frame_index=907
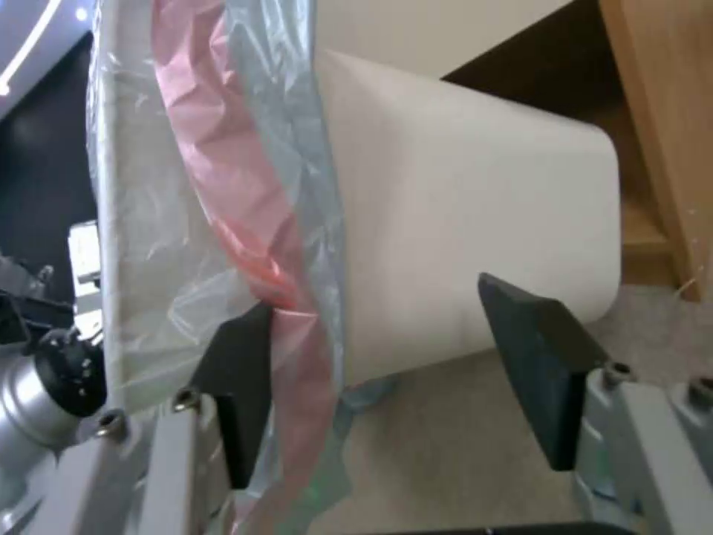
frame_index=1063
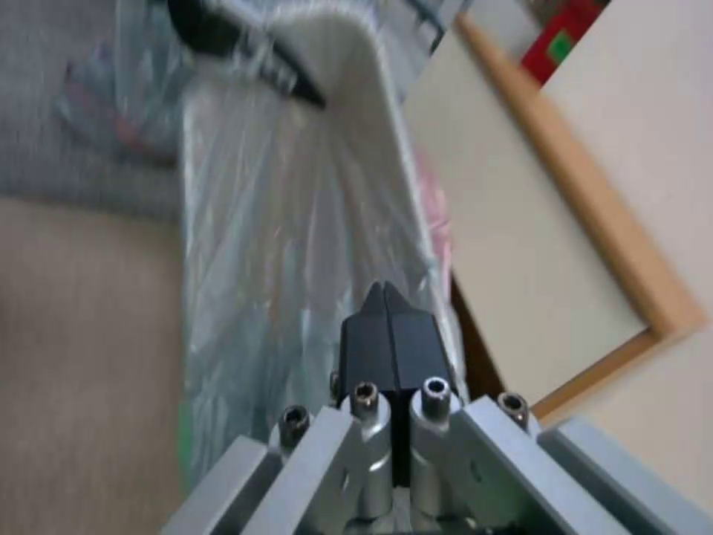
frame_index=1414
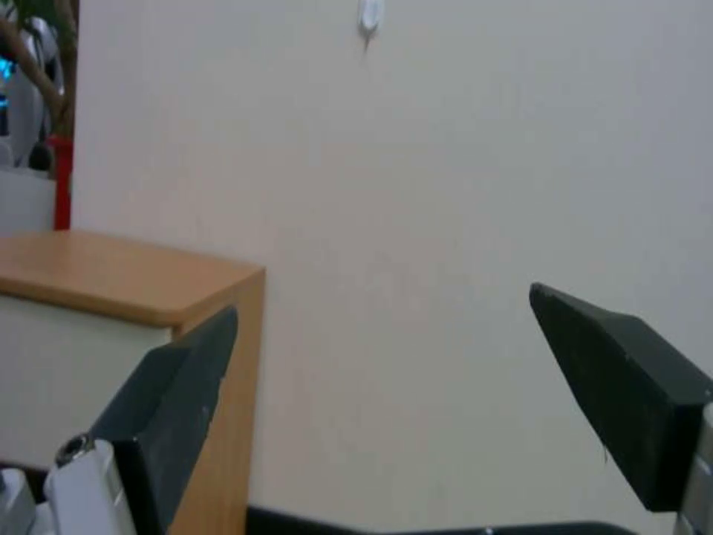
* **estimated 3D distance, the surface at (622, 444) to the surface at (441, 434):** 775 mm
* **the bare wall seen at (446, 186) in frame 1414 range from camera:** 747 mm
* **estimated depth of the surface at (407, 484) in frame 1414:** 826 mm
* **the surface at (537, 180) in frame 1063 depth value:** 429 mm
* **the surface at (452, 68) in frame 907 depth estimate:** 363 mm
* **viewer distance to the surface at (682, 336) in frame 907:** 360 mm
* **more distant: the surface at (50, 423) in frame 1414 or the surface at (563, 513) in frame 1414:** The surface at (563, 513) in frame 1414
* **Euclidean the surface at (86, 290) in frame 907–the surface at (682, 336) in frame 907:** 575 mm
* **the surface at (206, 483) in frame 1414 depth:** 545 mm
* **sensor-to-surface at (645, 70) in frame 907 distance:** 296 mm
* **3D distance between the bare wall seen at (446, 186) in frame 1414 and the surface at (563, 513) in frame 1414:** 624 mm
